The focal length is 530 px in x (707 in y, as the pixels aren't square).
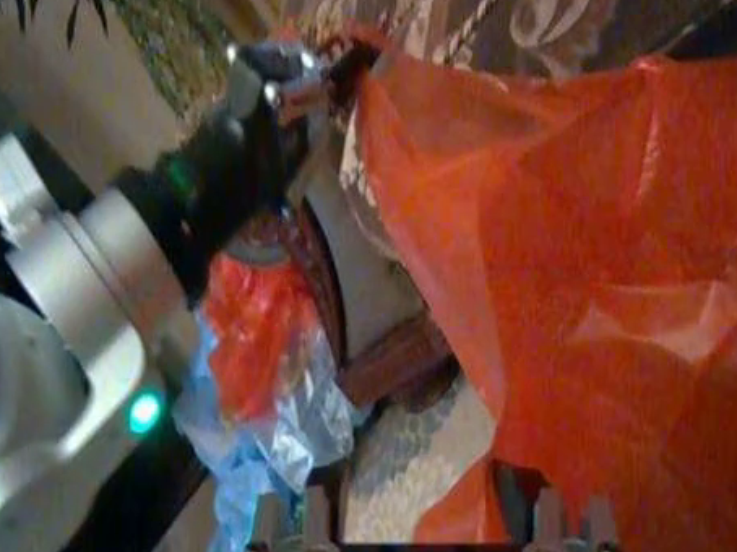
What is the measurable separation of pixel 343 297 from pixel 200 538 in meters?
0.993

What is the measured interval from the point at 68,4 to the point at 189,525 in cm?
159.5

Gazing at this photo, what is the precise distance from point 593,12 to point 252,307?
2.801 ft

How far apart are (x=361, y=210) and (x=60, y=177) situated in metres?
1.845

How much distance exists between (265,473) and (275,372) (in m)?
0.166

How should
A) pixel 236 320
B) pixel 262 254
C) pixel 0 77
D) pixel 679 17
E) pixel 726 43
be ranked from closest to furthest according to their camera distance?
pixel 679 17 < pixel 726 43 < pixel 262 254 < pixel 236 320 < pixel 0 77

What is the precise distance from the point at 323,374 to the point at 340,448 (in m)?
0.128

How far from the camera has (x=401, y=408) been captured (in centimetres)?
117.1

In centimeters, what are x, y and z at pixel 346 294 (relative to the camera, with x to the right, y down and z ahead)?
(-4.1, 2.8, 100.0)

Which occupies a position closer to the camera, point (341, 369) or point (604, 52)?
point (604, 52)

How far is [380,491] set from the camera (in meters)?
1.047

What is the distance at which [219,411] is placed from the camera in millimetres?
1330

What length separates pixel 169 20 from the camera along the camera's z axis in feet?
6.151

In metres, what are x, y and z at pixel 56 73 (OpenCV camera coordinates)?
(-1.260, -0.609, 2.192)

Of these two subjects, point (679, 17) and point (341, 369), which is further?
point (341, 369)

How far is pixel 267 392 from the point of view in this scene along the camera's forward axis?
1.188m

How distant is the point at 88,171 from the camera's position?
226.8 centimetres

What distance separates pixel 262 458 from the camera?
1171 mm

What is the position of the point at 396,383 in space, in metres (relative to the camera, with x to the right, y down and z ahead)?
(0.058, 0.164, 1.052)

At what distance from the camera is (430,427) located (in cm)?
104.3

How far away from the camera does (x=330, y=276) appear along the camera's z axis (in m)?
0.988

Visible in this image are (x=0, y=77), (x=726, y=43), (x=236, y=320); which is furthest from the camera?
(x=0, y=77)
